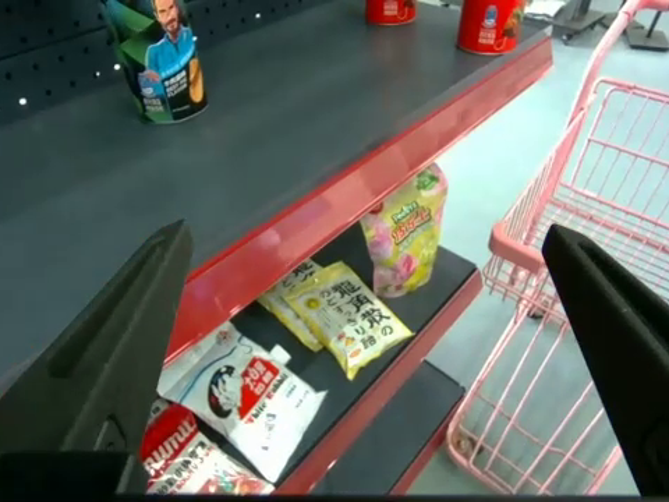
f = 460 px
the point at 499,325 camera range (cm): 126.8
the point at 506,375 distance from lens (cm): 114.5
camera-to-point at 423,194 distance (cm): 70.4
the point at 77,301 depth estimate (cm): 26.1
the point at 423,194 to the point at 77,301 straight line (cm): 53.8
